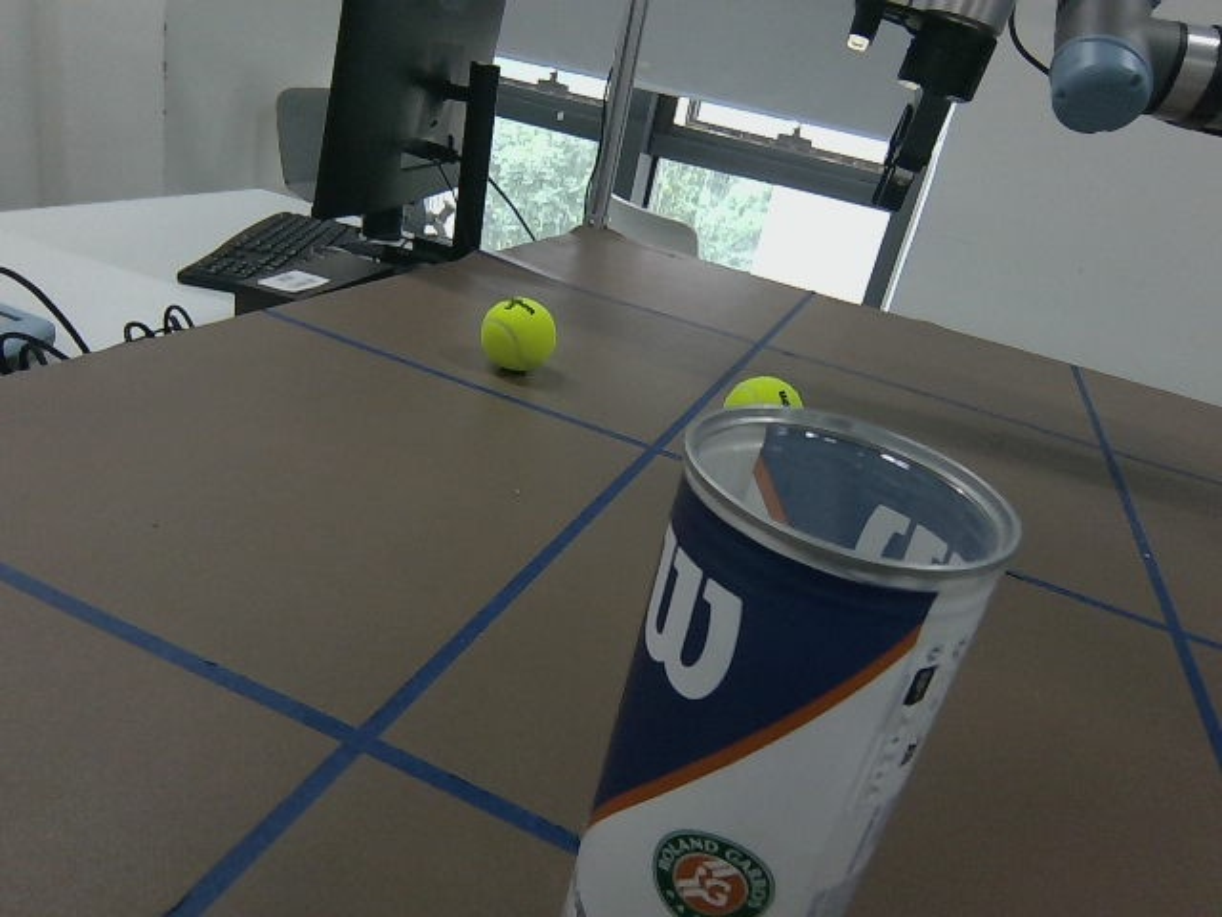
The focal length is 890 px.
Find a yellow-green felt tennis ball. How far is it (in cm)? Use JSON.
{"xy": [520, 329], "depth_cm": 78.3}
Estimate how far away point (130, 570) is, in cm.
45.1
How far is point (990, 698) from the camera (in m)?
0.504
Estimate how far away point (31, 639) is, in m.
0.393
